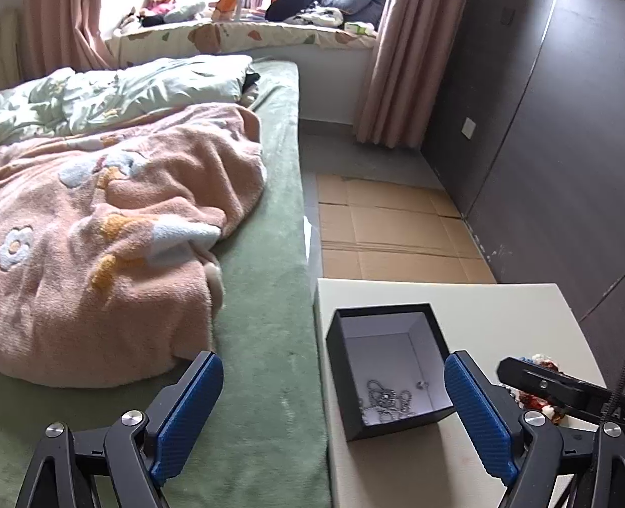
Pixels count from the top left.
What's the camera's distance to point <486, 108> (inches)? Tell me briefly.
The camera is 42.5 inches from point <486, 108>.
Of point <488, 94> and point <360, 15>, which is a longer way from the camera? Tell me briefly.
point <360, 15>
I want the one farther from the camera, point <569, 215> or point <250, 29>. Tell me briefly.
The farther one is point <250, 29>.
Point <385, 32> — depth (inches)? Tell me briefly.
Roughly 45.6 inches.
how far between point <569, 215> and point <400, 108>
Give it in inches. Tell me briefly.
Around 41.0 inches, point to point.
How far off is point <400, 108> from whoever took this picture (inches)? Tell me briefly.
About 56.9 inches from the camera.
